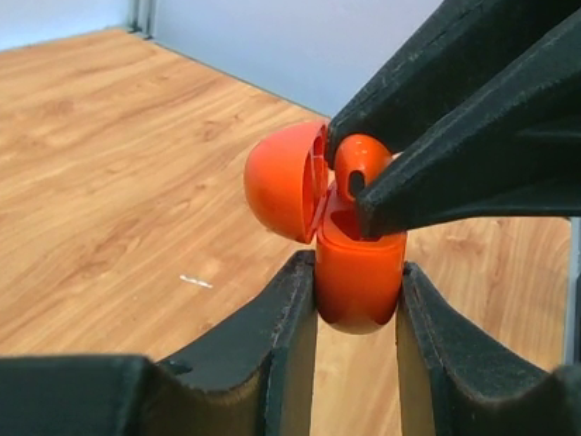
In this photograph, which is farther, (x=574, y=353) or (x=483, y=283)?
(x=483, y=283)

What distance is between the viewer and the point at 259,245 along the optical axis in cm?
49.6

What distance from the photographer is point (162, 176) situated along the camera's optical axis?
0.55 metres

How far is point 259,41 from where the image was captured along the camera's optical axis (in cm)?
85.7

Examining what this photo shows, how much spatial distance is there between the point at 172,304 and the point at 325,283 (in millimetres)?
319

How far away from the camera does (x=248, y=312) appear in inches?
4.08

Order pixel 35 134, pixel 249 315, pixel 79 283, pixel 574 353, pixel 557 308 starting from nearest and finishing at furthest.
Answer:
1. pixel 249 315
2. pixel 79 283
3. pixel 574 353
4. pixel 557 308
5. pixel 35 134

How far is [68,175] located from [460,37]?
1.560 feet

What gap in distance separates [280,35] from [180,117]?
0.26 meters

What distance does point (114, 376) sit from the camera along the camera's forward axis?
0.04 m

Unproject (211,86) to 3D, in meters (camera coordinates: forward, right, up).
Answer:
(0.753, -0.105, 0.177)

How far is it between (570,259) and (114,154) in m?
0.50

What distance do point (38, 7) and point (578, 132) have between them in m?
0.80

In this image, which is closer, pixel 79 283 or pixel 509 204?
pixel 509 204

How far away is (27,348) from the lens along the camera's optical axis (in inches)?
14.41

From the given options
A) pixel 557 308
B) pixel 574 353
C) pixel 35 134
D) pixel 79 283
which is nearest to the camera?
pixel 79 283

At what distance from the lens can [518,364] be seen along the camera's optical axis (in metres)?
0.07

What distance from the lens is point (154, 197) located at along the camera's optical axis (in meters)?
0.52

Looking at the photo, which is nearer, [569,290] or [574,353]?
[574,353]

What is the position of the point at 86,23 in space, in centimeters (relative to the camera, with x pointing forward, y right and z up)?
(84.4, -30.0, 29.0)

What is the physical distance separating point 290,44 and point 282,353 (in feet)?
2.63

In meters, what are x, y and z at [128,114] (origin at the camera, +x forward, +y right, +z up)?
(0.642, -0.181, 0.117)

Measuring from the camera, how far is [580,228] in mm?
651
